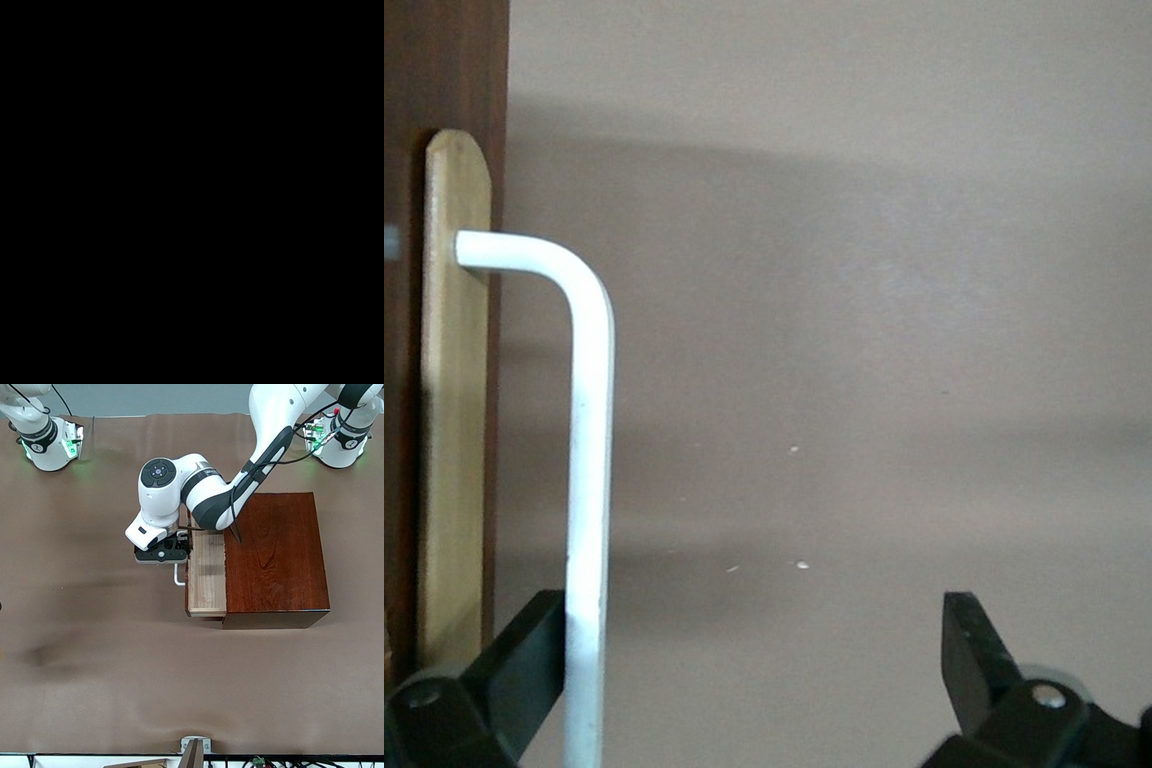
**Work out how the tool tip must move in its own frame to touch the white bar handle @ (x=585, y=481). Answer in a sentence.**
To bring the fingertips to the white bar handle @ (x=585, y=481), the gripper must move 3.4 cm to the left, 4.6 cm up and 3.1 cm back.

